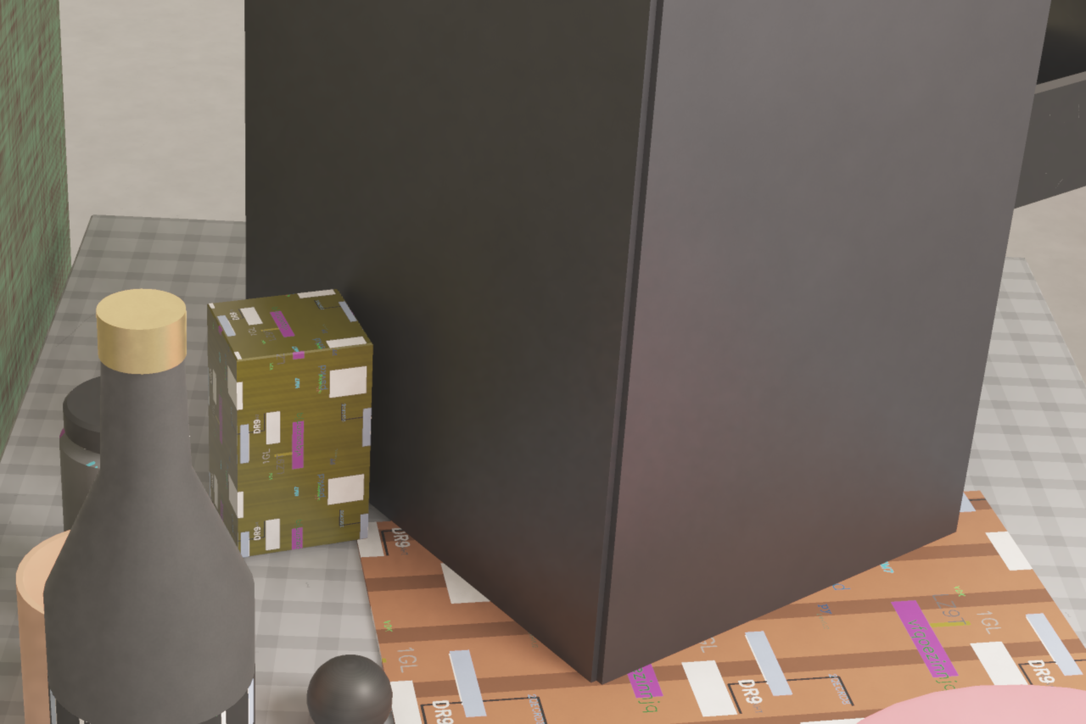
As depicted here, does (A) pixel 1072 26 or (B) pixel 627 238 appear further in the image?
(A) pixel 1072 26

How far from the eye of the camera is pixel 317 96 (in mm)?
1142

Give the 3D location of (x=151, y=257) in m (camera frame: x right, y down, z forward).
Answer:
(-0.257, -0.069, 1.459)

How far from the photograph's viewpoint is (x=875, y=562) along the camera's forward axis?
118.1cm

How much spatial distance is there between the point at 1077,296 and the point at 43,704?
88.56 inches

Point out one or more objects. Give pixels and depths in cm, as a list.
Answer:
- box [289,420]: 112.4 cm

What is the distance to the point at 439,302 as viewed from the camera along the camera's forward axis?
43.26 inches

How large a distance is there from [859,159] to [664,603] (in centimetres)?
23.4

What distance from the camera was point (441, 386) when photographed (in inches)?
44.00

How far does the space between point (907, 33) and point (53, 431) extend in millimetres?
541

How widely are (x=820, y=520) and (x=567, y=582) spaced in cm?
14.6

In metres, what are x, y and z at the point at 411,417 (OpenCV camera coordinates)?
(-0.068, 0.029, 1.149)

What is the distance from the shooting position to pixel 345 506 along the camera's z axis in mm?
1161

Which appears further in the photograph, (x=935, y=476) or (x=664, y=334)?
(x=935, y=476)

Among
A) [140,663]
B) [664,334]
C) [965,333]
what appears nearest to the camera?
[140,663]

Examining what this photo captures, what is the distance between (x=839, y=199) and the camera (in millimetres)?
1034

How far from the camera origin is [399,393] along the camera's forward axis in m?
1.15

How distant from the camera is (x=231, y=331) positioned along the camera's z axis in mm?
1122
